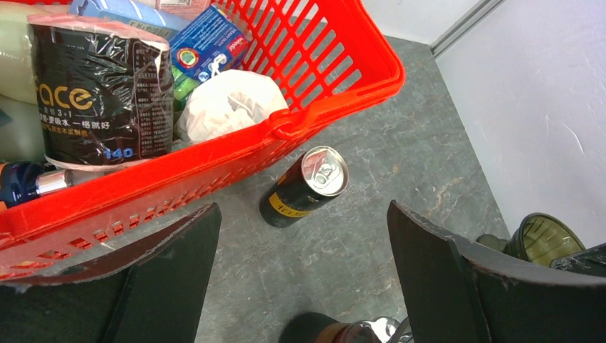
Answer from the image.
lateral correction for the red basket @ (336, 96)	Right.
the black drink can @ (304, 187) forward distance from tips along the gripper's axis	10.2 cm.
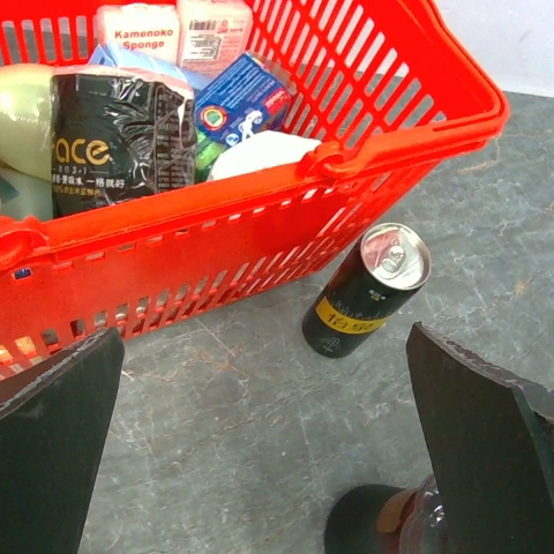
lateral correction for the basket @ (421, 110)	Right.
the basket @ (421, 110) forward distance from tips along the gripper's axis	25.9 cm.
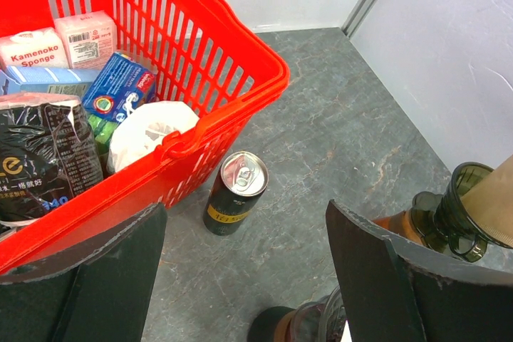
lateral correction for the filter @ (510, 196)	Right.
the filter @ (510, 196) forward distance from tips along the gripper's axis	8.8 cm.
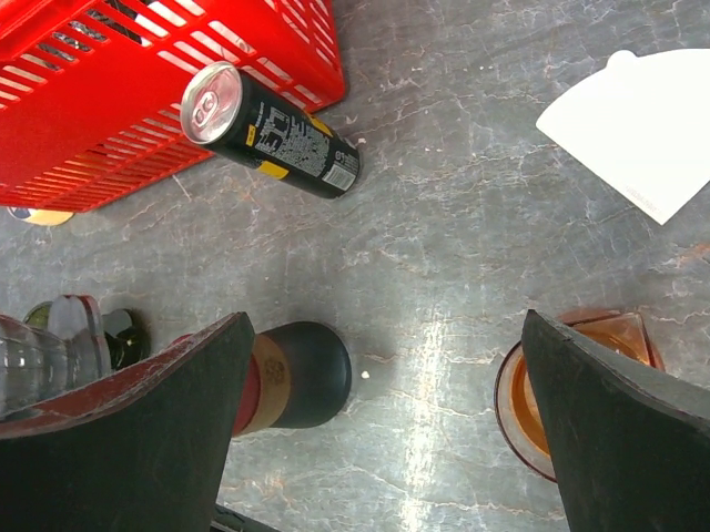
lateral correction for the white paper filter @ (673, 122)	Right.
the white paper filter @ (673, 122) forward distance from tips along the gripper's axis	19.4 cm.
